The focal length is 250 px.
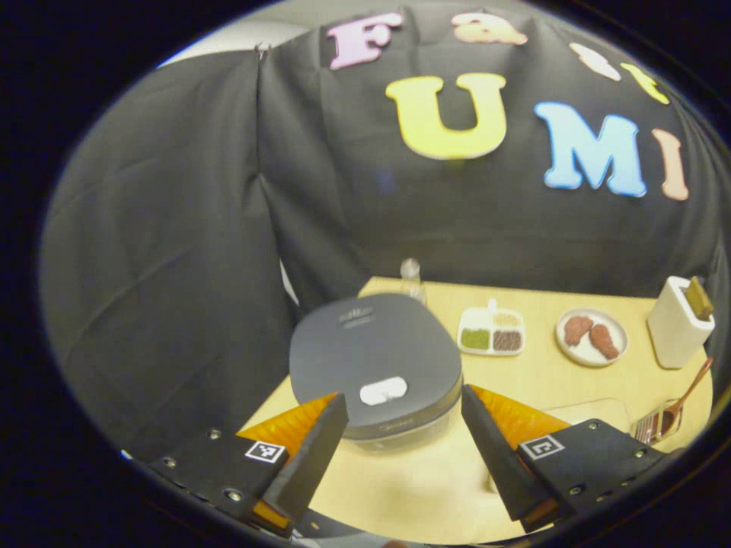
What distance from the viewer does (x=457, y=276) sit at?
788mm

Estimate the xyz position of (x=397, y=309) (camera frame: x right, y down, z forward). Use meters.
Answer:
(0.056, 0.071, 0.422)

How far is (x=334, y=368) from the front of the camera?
13.10 inches

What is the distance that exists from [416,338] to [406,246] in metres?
0.515

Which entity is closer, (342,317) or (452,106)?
(342,317)

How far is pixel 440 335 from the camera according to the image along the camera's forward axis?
342 millimetres

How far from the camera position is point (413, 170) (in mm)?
668

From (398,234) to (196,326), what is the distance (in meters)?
0.782

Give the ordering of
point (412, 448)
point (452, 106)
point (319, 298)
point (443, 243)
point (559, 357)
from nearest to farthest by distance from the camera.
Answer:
point (412, 448) → point (559, 357) → point (452, 106) → point (443, 243) → point (319, 298)

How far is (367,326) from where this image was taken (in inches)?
15.74

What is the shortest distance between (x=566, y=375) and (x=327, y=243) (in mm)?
898

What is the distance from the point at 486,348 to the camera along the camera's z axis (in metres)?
0.491

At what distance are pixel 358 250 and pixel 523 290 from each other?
62.2 cm

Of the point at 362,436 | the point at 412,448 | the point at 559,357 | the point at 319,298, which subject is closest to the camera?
the point at 362,436

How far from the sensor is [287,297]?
1.008 meters

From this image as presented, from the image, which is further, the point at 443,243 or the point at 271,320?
the point at 271,320

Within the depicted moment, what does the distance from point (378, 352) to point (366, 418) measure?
0.117 metres

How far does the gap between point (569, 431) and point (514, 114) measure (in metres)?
0.786

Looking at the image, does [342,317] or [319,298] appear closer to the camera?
[342,317]

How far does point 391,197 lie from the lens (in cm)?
74.4

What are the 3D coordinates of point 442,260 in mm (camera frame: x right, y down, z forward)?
(254, -52, 782)

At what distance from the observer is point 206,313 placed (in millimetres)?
694

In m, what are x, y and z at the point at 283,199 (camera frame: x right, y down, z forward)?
(-0.322, -0.321, 0.864)
